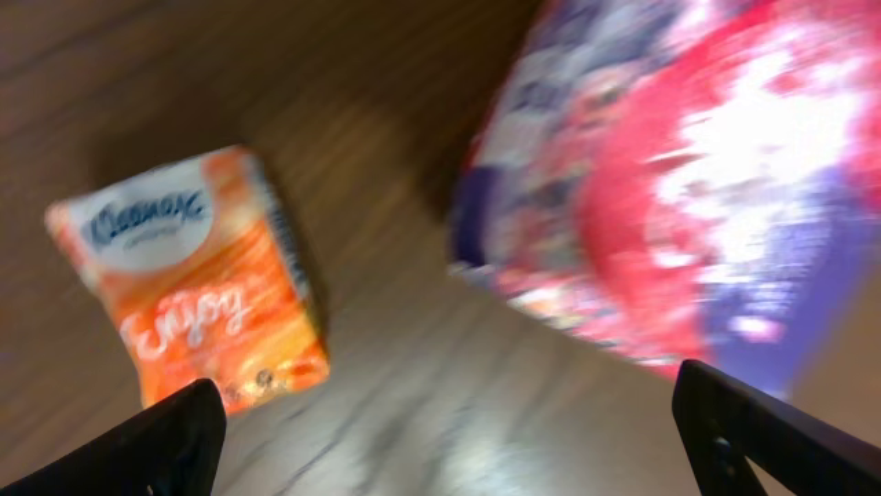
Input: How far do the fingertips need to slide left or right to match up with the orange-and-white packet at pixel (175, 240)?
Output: left 2.8 inches
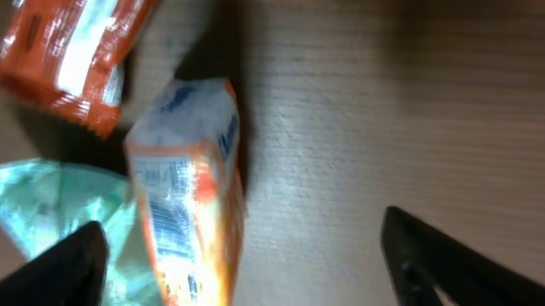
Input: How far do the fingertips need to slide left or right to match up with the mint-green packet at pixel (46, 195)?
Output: left 3.0 inches
